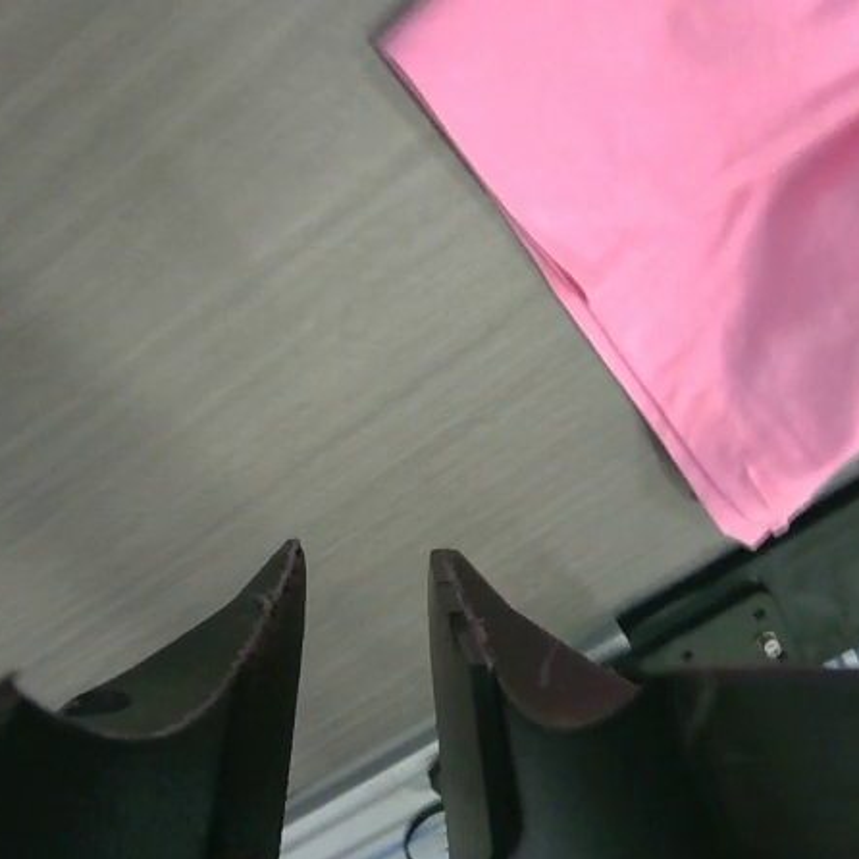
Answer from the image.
Tell the distance of the fingers tips to the t-shirt seen at x=773, y=234. Answer in a sentence. Answer: The gap from the gripper tips to the t-shirt seen at x=773, y=234 is around 8.0 inches.
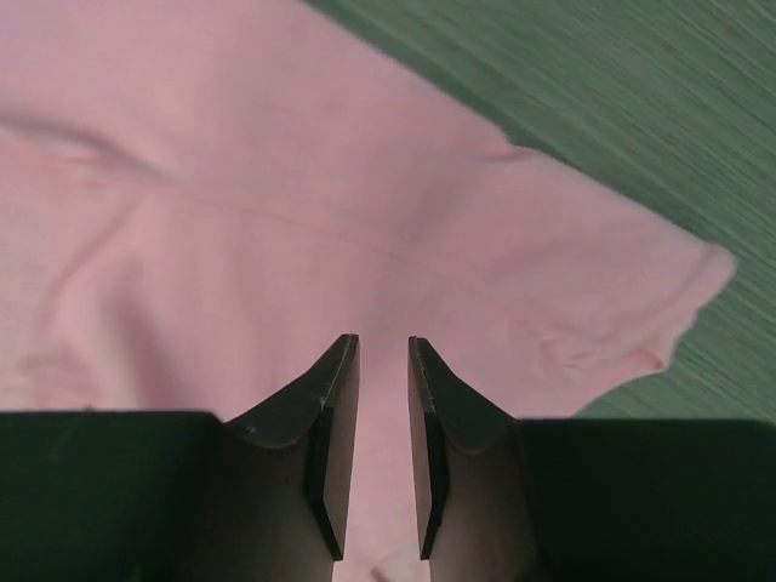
Tell the distance of the fingers tips to the cloth seen at x=303, y=182. Answer in a sentence. Answer: The gap from the gripper tips to the cloth seen at x=303, y=182 is around 3.1 inches.
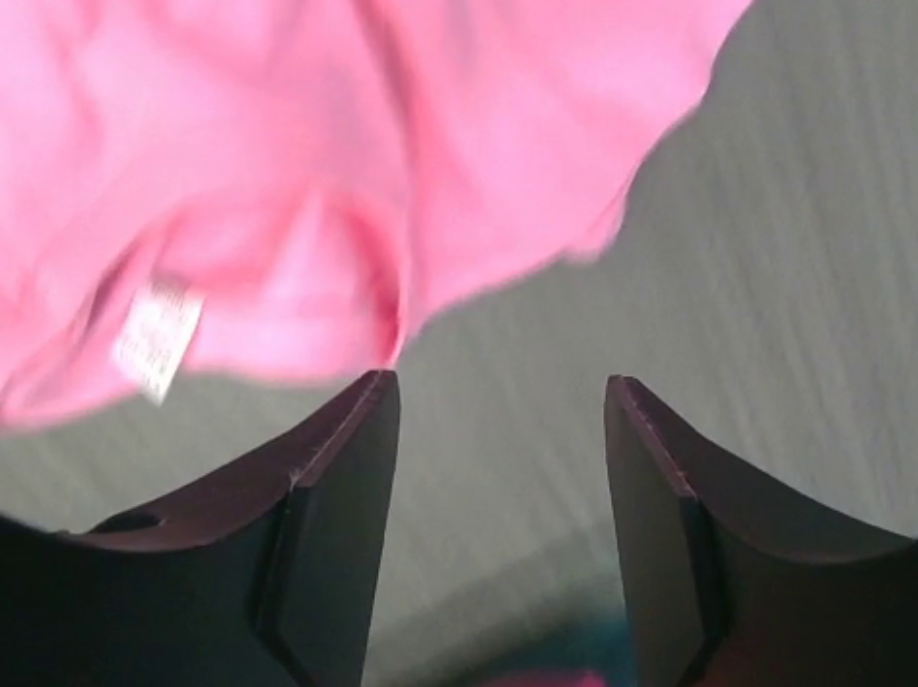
Tell the distance of the fingers tips to the shirt seen at x=373, y=49. Answer in a sentence. Answer: The gap from the gripper tips to the shirt seen at x=373, y=49 is around 5.2 inches.
